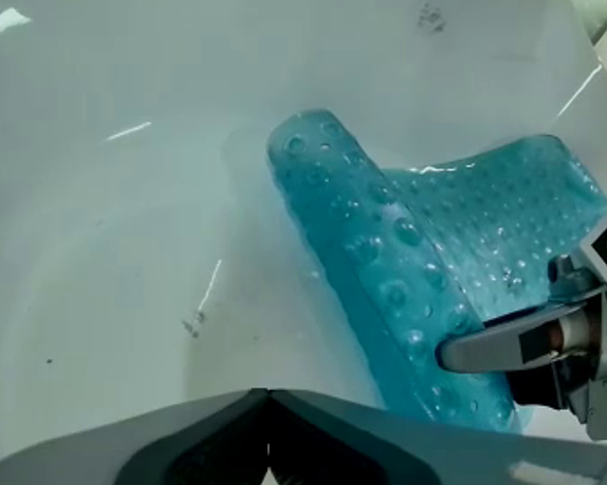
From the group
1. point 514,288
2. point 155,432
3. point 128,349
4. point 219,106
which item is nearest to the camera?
point 155,432

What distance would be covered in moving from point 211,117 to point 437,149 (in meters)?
0.344

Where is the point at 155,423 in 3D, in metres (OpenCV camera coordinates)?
(-0.044, 0.056, 0.065)

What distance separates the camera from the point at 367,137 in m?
0.355

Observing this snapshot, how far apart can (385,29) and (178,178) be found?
276mm

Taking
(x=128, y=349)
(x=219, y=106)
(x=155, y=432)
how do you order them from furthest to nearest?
(x=219, y=106) → (x=128, y=349) → (x=155, y=432)

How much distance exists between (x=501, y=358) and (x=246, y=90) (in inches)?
12.50

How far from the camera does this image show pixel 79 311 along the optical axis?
0.144 meters

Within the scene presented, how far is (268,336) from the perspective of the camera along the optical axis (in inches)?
7.58

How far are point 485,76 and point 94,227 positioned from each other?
524 mm

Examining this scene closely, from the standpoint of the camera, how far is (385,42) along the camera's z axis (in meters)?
0.274

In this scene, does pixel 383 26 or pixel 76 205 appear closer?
pixel 76 205

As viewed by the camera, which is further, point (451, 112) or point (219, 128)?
point (451, 112)

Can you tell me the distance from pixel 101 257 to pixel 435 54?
1.405 ft

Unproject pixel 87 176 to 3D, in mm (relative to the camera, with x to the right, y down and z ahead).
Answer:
(-177, -58, 181)

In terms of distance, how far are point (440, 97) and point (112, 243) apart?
43.4 centimetres

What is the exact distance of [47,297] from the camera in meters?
0.135

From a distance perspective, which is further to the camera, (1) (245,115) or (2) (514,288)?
(2) (514,288)

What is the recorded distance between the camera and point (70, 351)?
13.0cm

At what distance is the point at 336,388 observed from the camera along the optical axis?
19.3 cm

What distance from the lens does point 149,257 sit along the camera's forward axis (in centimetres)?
18.3

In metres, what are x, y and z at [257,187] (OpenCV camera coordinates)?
(-0.045, -0.055, 0.265)

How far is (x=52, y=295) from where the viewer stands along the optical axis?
0.138 m
